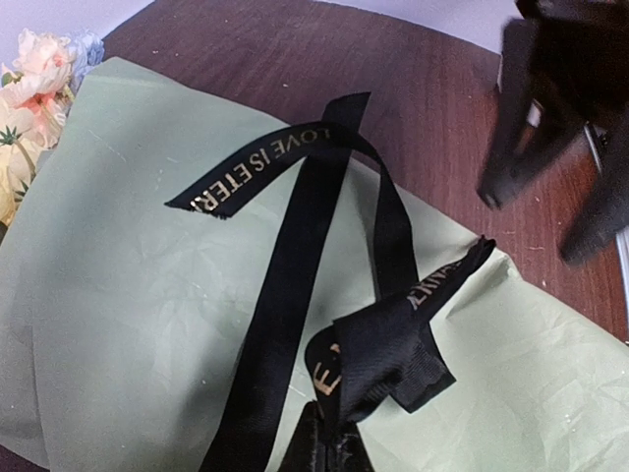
[INFO] the surface at (x=436, y=131) camera depth (centimeters): 29.0
[INFO] estimated 3D distance, the surface at (x=303, y=300) to the surface at (x=146, y=35) (centimeters): 43.1
[INFO] excess range of the surface at (x=146, y=35) relative to the surface at (x=285, y=357) (centimeters): 20.2
[INFO] measured distance the surface at (x=436, y=131) to the surface at (x=285, y=357) (centimeters): 25.1
[INFO] the surface at (x=303, y=300) depth (centimeters): 15.7
[INFO] range to the surface at (x=170, y=201) (centimeters): 15.2
[INFO] lens-to-surface at (x=558, y=196) distance (centimeters): 27.4
[INFO] Euclidean the surface at (x=558, y=196)–the surface at (x=170, y=201) (centimeters): 33.9
